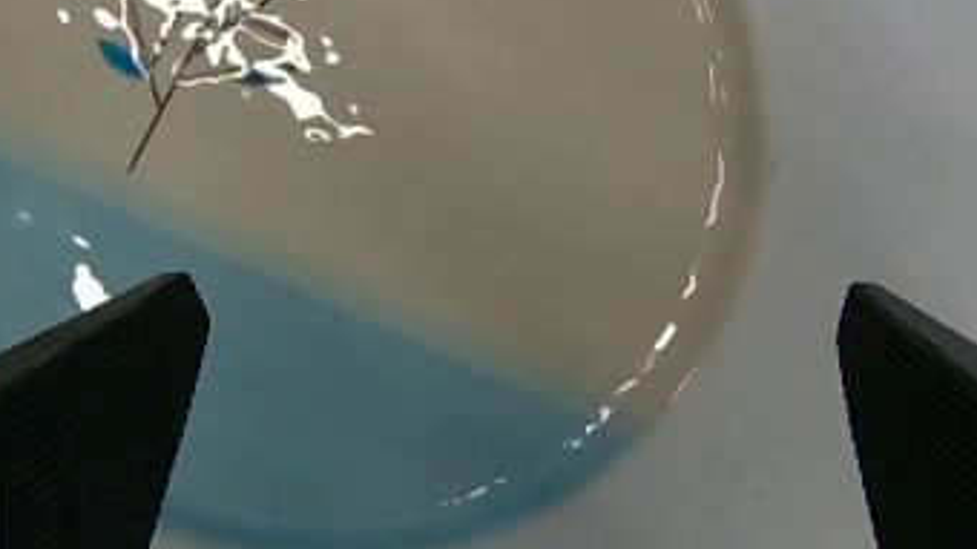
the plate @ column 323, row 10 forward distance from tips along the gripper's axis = 12.2 centimetres
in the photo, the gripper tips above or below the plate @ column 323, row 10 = below
